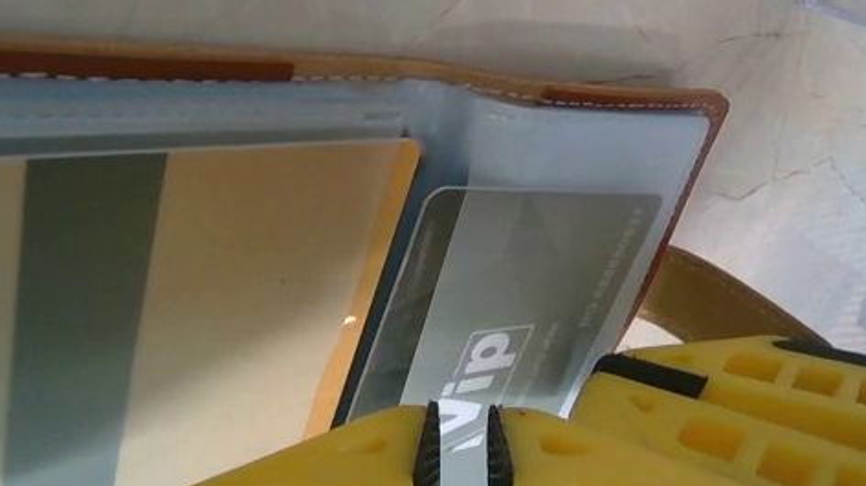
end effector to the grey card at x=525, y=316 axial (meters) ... 0.037
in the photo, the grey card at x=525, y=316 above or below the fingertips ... above
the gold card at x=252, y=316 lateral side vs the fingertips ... left
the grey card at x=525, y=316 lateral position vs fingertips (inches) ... right 0.4
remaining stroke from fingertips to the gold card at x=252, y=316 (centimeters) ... 0.8
